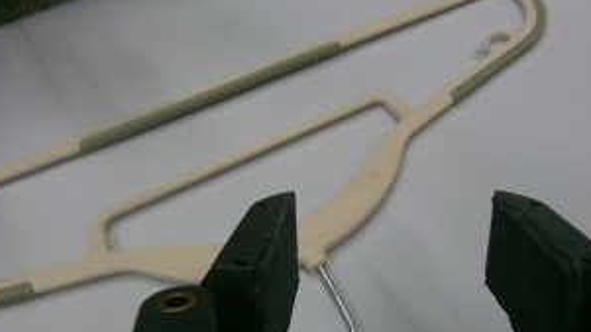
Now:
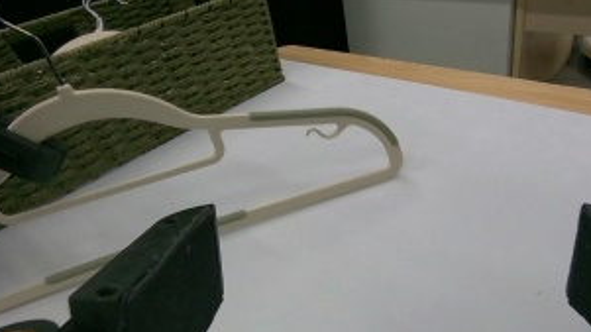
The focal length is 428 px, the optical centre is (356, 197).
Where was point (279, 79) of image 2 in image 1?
out of view
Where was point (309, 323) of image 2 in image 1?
[390, 237]
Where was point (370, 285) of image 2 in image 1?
[485, 200]
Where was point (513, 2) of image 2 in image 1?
out of view
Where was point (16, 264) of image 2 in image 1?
[9, 76]
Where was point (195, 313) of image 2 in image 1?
on the gripper
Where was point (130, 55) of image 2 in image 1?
out of view
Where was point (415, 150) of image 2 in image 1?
[561, 14]
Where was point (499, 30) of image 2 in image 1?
out of view
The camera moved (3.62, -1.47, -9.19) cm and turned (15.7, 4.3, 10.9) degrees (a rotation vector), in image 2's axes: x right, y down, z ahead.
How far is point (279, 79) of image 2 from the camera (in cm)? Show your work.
In image 1: out of view, so can't triangulate
Depth ≈ 56.7 cm
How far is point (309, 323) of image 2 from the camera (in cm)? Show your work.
In image 1: (390, 237)
Lens distortion: small
Without the rotation = (390, 237) rotated by (-15.7, -4.3, -10.9) degrees = (378, 356)
Shift in x = 378 - 309 = 69 px
Pixels from centre = 378 - 356 = 22 px
Depth = (focal length × move right - pixels from centre × move ahead) / shift = (428 × 3.62 - 22 × (-9.19)) / 69 = (1549.36 - (-202.18)) / 69 = 1751.54 / 69 = 25.4 cm
